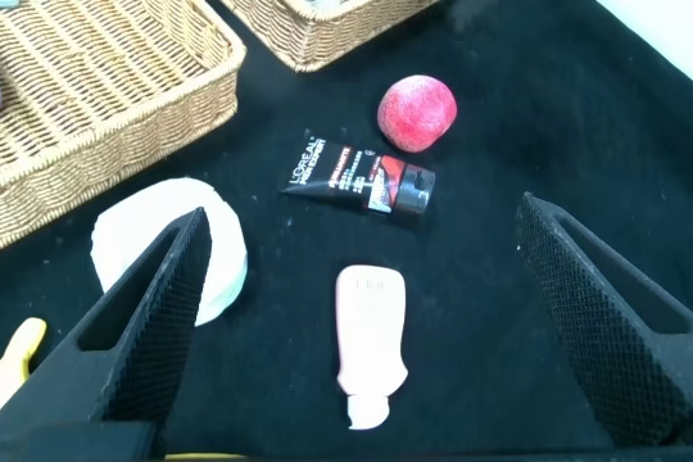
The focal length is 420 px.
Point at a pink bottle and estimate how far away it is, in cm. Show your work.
Position in the image: (368, 336)
Opposite edges: (370, 266), (373, 427)
Size in the image = √((373 − 370)² + (427 − 266)²) = 161 px
True size ≈ 11.4 cm
Depth = focal length × true size / size in the image = 420 × 11.4 / 161 = 29.7 cm
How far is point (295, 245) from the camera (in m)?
0.345
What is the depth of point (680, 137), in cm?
55.4
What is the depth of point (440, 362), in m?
0.334
